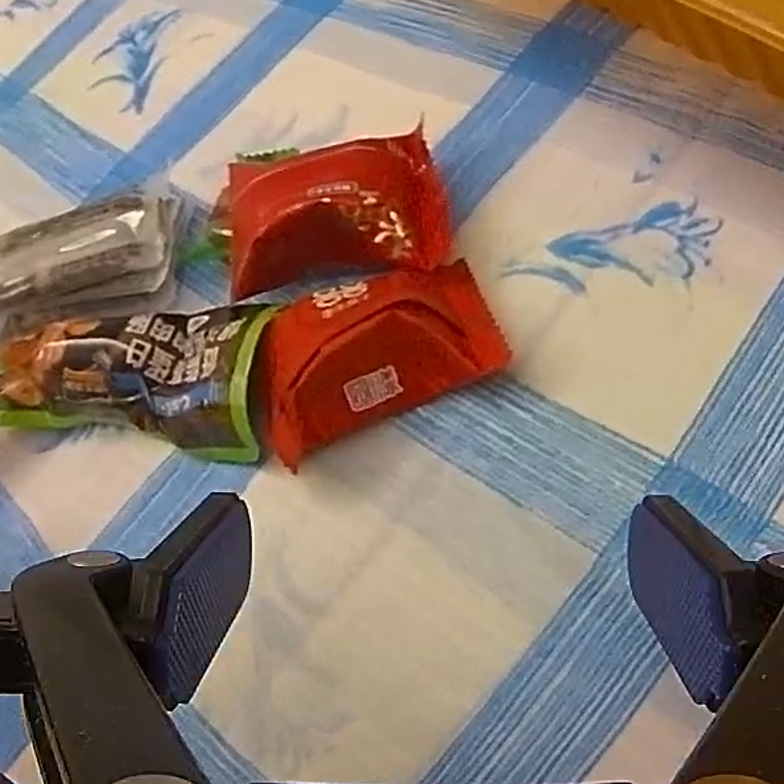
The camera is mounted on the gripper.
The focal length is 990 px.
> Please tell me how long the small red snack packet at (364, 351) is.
59mm
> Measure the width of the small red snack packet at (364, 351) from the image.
35mm
